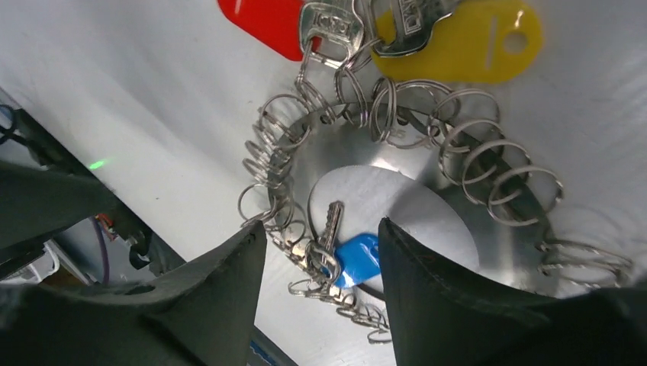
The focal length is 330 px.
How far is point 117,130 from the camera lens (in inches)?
9.81

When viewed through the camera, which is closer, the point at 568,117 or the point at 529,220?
the point at 568,117

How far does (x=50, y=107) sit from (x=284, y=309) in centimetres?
27.9

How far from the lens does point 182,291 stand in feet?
0.227

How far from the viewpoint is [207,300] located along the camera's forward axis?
2.92 inches

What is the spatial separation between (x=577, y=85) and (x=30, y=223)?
0.747ft

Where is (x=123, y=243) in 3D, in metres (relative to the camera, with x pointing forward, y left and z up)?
(0.422, 0.259, -0.075)

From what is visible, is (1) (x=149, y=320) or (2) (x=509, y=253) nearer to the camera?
(1) (x=149, y=320)

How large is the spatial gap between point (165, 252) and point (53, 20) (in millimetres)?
226

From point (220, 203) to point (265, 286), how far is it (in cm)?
8.0

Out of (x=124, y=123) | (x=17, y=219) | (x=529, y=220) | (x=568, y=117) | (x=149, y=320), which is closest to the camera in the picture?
(x=149, y=320)

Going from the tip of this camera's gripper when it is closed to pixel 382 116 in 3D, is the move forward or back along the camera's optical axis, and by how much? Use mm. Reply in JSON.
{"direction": "back", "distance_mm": 29}

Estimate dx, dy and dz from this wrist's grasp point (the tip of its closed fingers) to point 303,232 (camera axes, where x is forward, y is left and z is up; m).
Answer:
(0.035, 0.010, -0.009)

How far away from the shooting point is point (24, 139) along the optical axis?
35.9 cm

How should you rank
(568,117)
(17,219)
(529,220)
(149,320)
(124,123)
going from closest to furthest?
(149,320), (568,117), (529,220), (17,219), (124,123)

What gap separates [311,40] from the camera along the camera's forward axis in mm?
121

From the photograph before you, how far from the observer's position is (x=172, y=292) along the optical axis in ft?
0.224

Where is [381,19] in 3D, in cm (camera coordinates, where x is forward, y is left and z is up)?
(10.3, -1.8, 5.2)

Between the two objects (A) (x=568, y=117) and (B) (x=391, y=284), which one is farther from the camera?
(B) (x=391, y=284)

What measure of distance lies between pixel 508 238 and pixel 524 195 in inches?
0.86

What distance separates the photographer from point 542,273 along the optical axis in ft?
0.402

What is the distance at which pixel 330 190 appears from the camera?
15.8cm

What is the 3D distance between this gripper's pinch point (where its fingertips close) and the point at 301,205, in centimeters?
2.9

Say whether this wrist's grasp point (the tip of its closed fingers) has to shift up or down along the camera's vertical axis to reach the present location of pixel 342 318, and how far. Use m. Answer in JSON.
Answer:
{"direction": "down", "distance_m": 0.072}

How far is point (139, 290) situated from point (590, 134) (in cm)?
12.2

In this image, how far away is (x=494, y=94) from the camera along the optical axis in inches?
3.88

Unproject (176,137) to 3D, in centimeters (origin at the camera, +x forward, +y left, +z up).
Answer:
(20.9, 9.4, 3.1)
